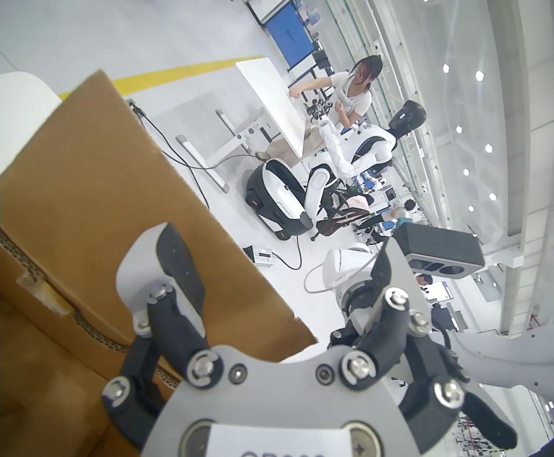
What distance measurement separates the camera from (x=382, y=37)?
556.2cm

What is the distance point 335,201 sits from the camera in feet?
9.342

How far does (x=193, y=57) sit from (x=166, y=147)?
4.641 ft

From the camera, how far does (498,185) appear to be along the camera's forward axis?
5.261m

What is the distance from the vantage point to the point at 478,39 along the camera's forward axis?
13.845 ft

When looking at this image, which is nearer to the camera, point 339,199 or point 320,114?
point 320,114

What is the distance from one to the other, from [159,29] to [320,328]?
10.580 ft

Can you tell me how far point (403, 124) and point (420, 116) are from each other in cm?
11.8

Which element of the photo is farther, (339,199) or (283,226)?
(339,199)

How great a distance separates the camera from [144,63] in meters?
1.424

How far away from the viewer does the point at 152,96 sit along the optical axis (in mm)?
1375

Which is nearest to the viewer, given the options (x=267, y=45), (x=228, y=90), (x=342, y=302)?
(x=342, y=302)

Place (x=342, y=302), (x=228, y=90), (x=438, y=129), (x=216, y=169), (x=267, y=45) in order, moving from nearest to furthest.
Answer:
(x=342, y=302) → (x=216, y=169) → (x=228, y=90) → (x=267, y=45) → (x=438, y=129)

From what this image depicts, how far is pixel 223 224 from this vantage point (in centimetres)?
147.4

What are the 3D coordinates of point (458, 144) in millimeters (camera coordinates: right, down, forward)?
(5384, -2581, 6025)

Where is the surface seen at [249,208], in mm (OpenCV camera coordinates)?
(-284, -173, 1812)

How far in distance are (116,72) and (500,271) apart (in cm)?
887.4

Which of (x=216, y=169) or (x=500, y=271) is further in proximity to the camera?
(x=500, y=271)

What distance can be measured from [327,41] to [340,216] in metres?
6.158

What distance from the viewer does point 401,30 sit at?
5.269 metres

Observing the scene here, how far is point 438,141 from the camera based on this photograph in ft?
20.647

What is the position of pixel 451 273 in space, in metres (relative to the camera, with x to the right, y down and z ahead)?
(0.147, 0.039, 0.173)

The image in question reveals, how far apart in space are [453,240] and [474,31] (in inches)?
302.93
